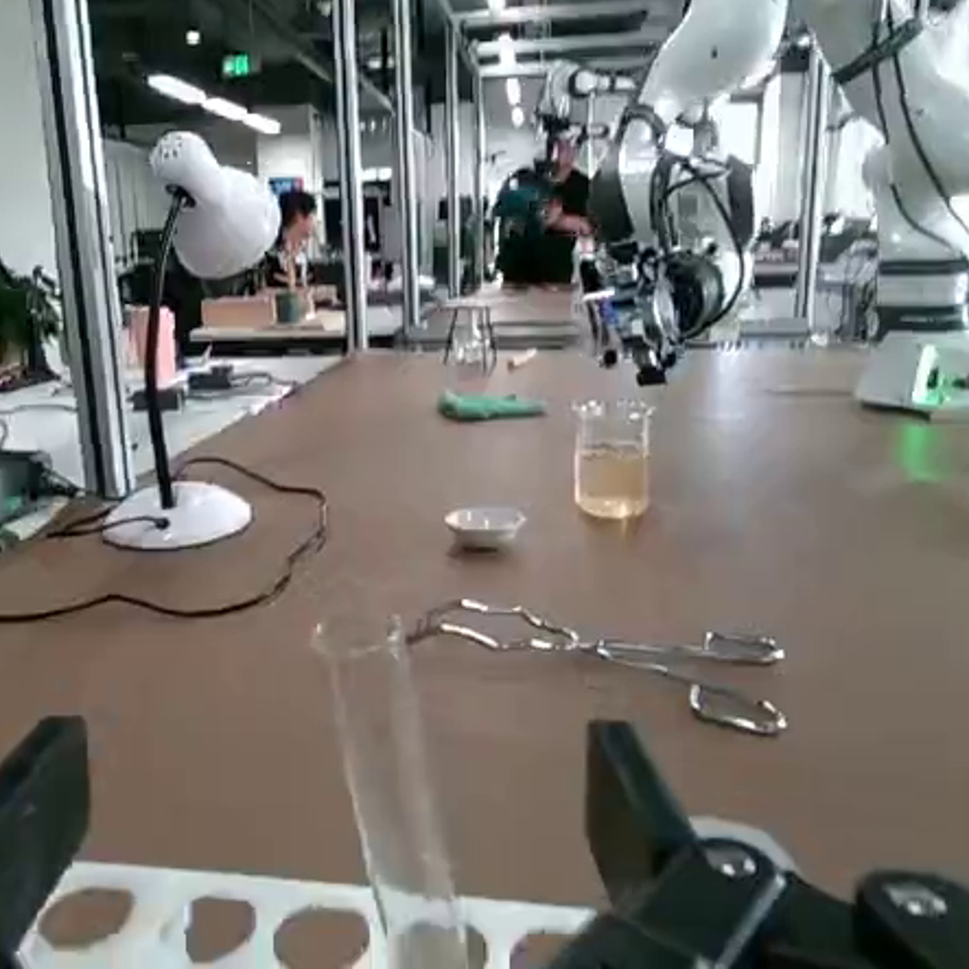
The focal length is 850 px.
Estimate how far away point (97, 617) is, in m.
0.616
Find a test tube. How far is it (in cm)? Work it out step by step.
Location: (366, 650)
Edges: (354, 802), (431, 788)
Apparent size = sqrt((431 - 354)^2 + (802 - 788)^2) = 78 px
Real size ≈ 1.7 cm
Depth = focal length * real size / apparent size = 850 * 1.7 / 78 = 18.5 cm
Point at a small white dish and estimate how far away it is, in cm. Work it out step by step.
Location: (482, 526)
Edges: (449, 528), (521, 528)
Apparent size = 521 - 449 = 72 px
Real size ≈ 6.1 cm
Depth = focal length * real size / apparent size = 850 * 6.1 / 72 = 72.0 cm
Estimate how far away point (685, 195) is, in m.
0.941
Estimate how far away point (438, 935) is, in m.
0.186
